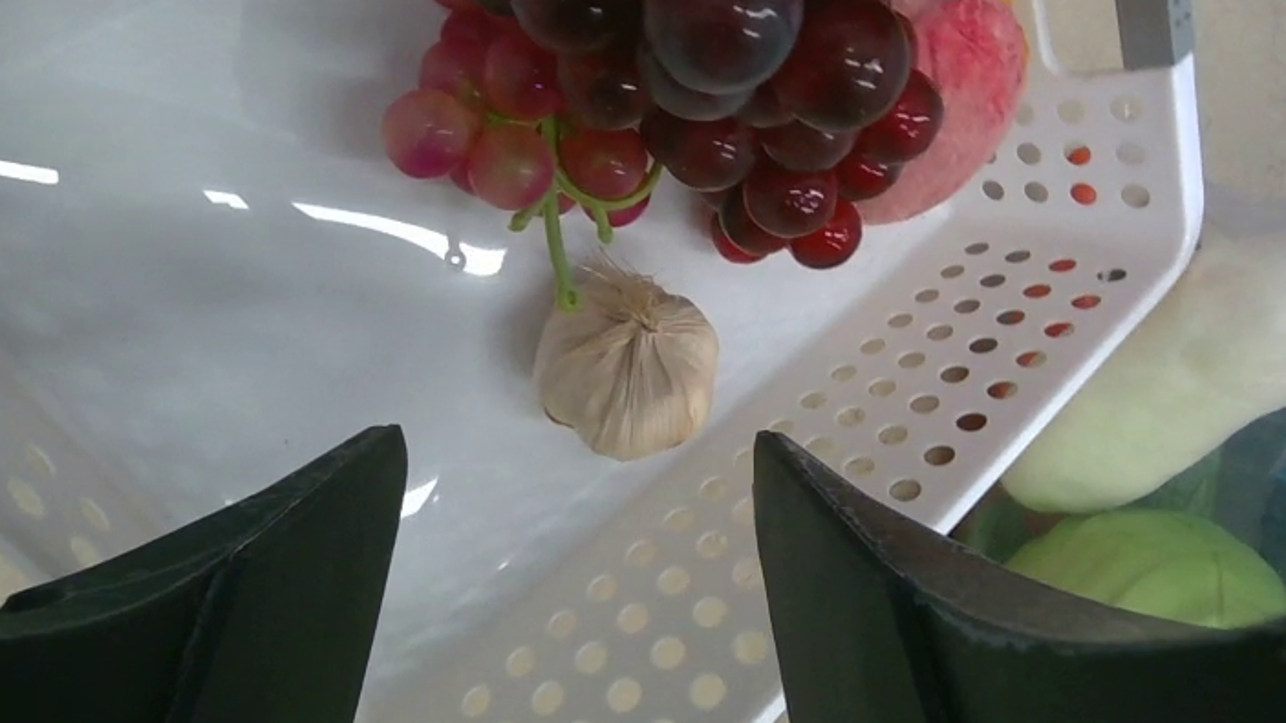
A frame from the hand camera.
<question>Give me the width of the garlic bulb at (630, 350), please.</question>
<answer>4.7 centimeters.</answer>
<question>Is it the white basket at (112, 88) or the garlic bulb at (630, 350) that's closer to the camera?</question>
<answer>The white basket.</answer>
